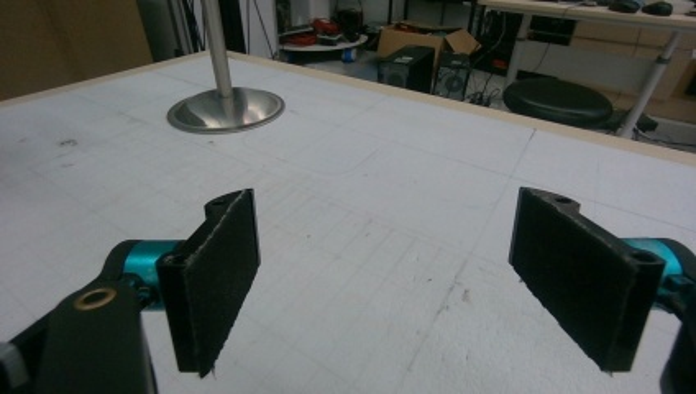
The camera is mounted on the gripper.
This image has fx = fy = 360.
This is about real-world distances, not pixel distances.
The estimated distance from point column 145, row 168 to point column 199, row 54 is 43.3 centimetres.
From the lens, point column 270, row 220 is about 28.5 centimetres away.
In camera coordinates, point column 199, row 54 has a depth of 69.1 centimetres.
The camera is separated from point column 297, row 314 by 21.5 centimetres.
Point column 453, row 73 sits 176.2 centimetres from the camera.
Comparing point column 462, row 361 and point column 407, row 168, the smaller distance from the camera belongs to point column 462, row 361.
